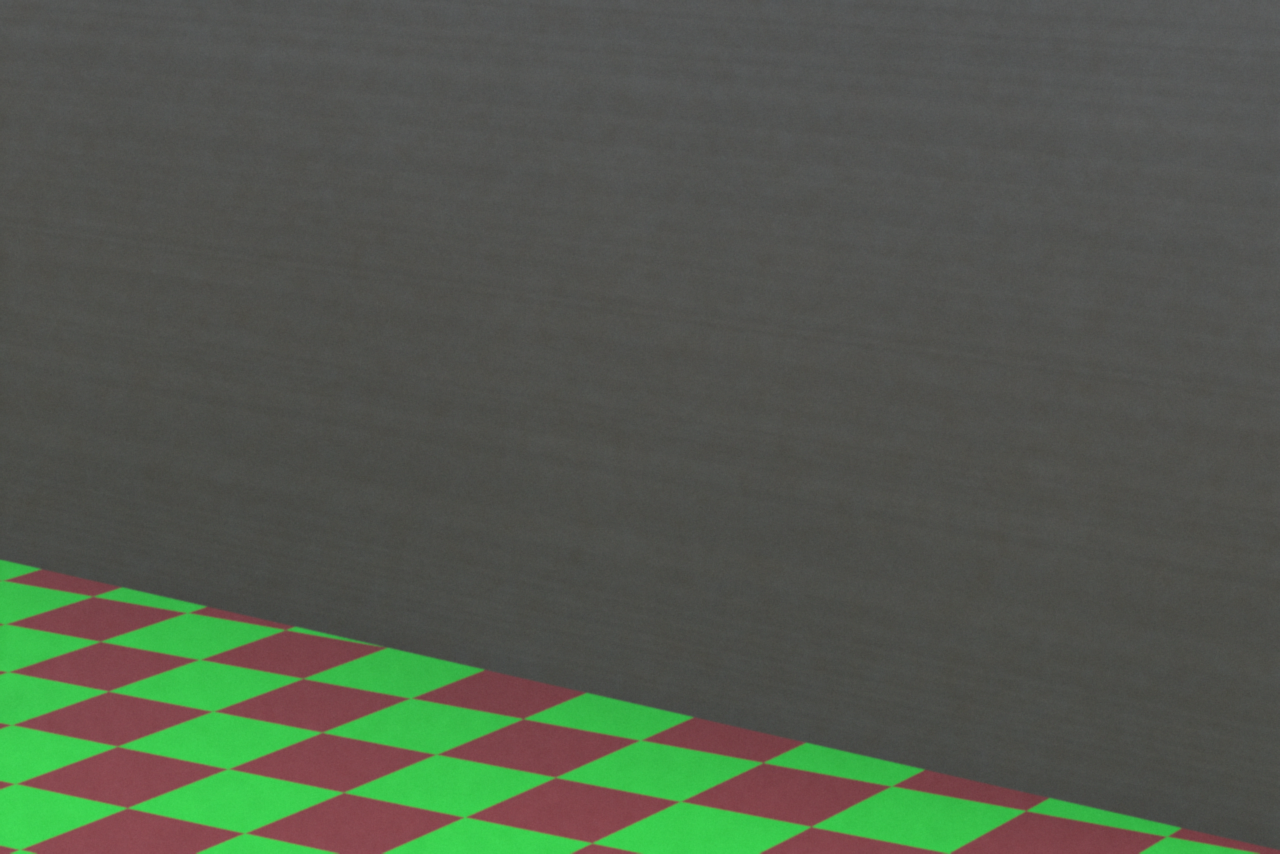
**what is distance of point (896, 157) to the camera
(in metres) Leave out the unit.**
0.396

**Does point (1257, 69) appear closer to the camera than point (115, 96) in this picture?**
yes

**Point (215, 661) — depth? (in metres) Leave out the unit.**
0.457

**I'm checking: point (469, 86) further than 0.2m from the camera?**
yes

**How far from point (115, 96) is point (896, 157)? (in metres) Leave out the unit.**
0.128

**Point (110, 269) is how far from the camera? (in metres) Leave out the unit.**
0.485

